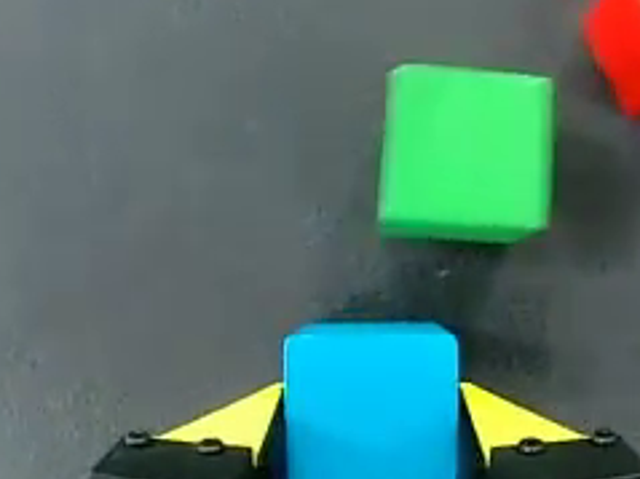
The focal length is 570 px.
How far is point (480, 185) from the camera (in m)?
0.099
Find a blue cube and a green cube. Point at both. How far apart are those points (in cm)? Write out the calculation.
Blue cube: pixel (370, 408), depth ≈ 8.5 cm
Green cube: pixel (467, 151), depth ≈ 10.0 cm
Offset across the image ≈ 4.5 cm
Depth offset = 10.0 - 8.5 = 1.5 cm
Distance = √(offset across the image² + depth offset²) = √(4.5² + 1.5²) = 4.7 cm
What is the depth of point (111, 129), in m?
0.132
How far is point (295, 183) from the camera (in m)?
0.129
